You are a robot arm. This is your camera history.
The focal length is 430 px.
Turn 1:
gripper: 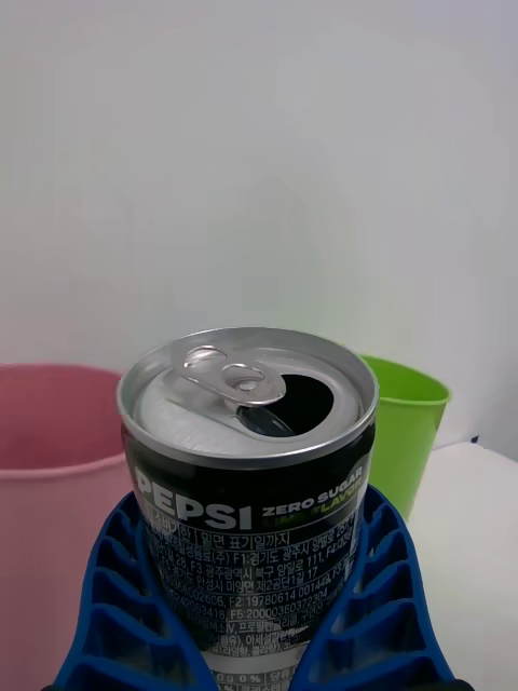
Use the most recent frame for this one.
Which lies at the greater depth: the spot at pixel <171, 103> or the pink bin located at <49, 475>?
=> the spot at pixel <171, 103>
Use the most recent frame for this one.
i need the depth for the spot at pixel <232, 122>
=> approx. 39.7 centimeters
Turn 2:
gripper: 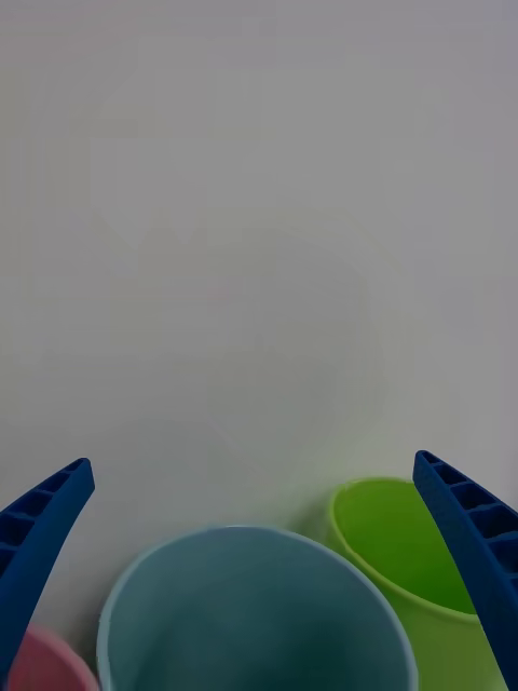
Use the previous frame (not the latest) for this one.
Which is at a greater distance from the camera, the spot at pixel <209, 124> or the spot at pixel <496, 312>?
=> the spot at pixel <496, 312>
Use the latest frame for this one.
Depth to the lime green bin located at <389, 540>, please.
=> approx. 41.8 centimeters
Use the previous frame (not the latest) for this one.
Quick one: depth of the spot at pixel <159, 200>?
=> approx. 37.9 centimeters
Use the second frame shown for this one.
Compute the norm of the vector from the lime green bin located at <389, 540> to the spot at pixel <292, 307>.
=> approx. 26.6 centimeters
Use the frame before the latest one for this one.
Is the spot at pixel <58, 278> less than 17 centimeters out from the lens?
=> no
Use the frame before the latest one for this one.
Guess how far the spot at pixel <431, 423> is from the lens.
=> approx. 42.6 centimeters
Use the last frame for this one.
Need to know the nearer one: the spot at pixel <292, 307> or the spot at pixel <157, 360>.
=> the spot at pixel <157, 360>
